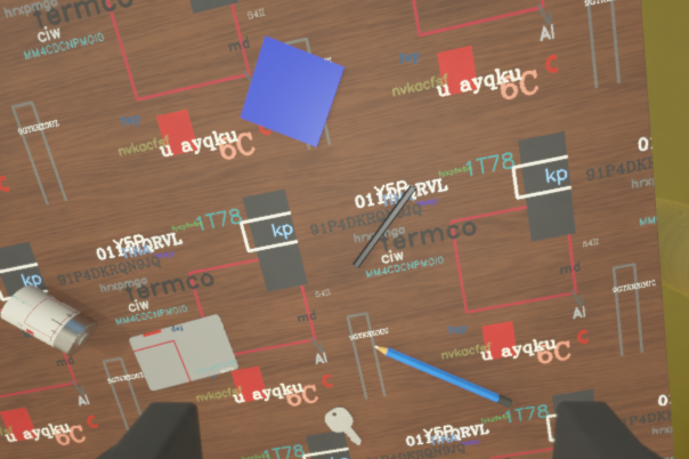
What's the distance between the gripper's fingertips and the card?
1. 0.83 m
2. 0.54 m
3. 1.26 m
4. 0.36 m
4.
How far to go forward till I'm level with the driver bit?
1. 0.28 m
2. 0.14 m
1.
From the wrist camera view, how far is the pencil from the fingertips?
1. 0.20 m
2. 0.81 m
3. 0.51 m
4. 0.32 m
4.
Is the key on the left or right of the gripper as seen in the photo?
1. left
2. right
1.
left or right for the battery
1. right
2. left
2.
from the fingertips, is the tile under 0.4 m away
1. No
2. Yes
2.
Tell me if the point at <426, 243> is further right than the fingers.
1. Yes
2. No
1.
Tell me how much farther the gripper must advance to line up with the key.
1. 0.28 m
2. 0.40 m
1.
